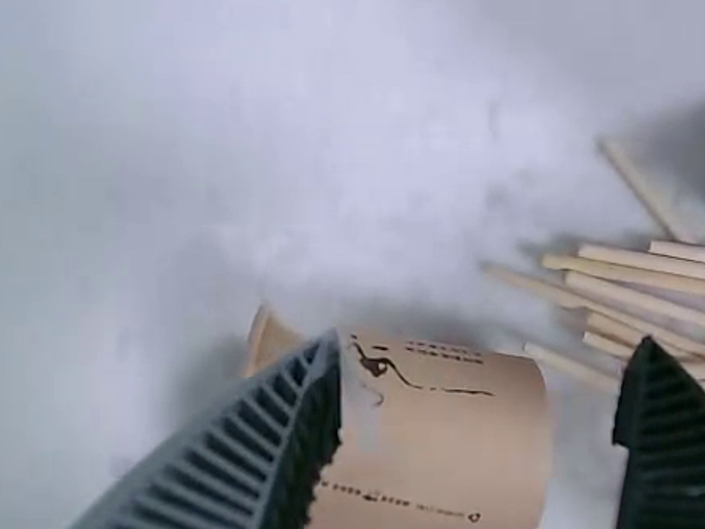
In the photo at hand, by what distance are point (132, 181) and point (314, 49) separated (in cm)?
8.5

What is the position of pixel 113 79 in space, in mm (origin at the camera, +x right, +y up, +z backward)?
(-92, 71, -276)

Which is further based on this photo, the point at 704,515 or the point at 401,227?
the point at 401,227

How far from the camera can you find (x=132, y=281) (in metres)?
0.27

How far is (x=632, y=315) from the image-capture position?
0.24 m

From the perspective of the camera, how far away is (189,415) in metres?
0.26

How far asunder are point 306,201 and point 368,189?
0.02 metres

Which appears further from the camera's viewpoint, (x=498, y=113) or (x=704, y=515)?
(x=498, y=113)

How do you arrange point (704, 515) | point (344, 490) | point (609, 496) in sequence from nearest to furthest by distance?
point (704, 515) < point (344, 490) < point (609, 496)

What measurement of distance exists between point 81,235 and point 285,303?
0.08 metres

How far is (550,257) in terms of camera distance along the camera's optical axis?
24.7 cm

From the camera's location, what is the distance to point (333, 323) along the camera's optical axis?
259 mm

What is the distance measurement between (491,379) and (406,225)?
75mm

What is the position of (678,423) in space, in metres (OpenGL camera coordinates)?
(0.046, -0.022, -0.101)

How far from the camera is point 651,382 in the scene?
0.11 m

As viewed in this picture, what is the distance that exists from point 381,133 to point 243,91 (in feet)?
0.18

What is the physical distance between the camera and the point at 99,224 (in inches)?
10.69

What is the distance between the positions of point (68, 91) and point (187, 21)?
0.174 feet

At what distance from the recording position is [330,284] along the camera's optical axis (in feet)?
0.85

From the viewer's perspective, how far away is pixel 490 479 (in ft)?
0.63

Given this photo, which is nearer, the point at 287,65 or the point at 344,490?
the point at 344,490

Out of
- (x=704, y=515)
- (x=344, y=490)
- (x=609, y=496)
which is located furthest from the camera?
(x=609, y=496)

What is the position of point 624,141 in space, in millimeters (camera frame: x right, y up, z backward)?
(98, 44, -252)
